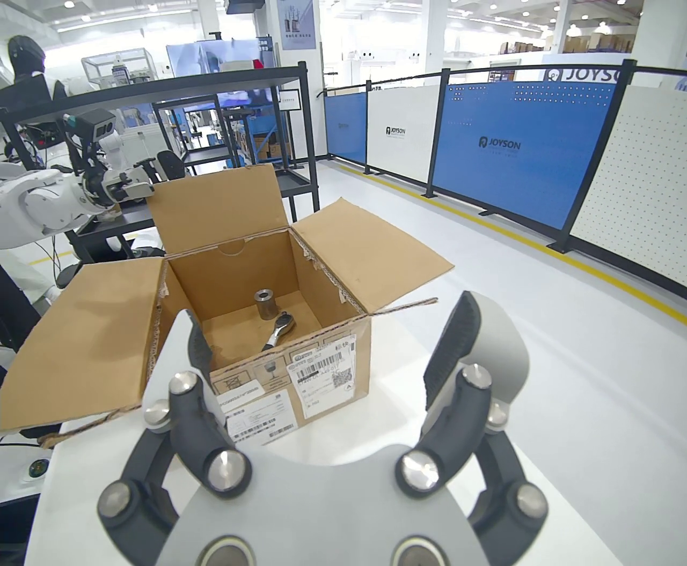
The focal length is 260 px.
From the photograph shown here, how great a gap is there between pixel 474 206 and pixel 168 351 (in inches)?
113.97

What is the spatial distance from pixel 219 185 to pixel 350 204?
0.225 meters

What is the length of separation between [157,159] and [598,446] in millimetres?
1504

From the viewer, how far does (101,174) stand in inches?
16.69

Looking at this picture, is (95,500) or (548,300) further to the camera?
(548,300)

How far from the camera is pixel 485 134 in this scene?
82.82 inches

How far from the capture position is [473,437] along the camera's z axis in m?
0.062

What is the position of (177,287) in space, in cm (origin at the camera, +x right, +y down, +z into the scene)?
(-27.2, 0.5, 43.4)

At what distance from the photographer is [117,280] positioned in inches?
13.96

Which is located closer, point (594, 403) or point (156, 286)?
point (156, 286)

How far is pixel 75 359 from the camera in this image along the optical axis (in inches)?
9.39

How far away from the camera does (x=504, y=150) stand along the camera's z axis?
2.020 m

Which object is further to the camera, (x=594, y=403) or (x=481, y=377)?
(x=594, y=403)

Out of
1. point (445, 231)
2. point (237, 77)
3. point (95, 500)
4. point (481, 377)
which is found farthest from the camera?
point (445, 231)

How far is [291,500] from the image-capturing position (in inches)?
2.12

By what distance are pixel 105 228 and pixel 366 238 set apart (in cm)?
80.7

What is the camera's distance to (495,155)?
6.901 feet

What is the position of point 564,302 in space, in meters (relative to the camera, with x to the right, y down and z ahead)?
(1.256, 0.097, 1.374)

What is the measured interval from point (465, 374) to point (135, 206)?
1.123m

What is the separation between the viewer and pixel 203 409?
77 mm

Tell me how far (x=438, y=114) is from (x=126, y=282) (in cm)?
293.9

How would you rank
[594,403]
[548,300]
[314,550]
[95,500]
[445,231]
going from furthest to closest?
[445,231]
[548,300]
[594,403]
[95,500]
[314,550]

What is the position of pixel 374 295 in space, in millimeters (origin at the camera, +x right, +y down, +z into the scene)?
(42, 14, 296)
